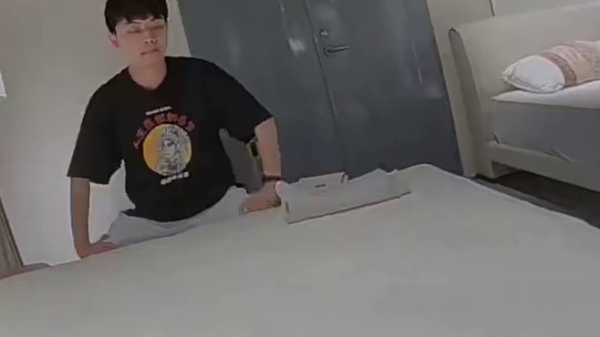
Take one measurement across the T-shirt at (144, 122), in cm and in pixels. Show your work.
Actual span: about 52.2 cm
Edge pixels: (92, 95), (232, 169)
Apparent span = sqrt((232 - 92)^2 + (169 - 95)^2) = 158 px
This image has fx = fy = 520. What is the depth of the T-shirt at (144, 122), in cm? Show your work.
Distance = focal length * actual span / apparent span = 520 * 52.2 / 158 = 171.8 cm
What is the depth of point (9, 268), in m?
2.695
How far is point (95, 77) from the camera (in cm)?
282.8
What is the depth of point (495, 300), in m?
0.625
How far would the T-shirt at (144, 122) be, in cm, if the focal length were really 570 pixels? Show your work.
Distance = focal length * actual span / apparent span = 570 * 52.2 / 158 = 188.3 cm
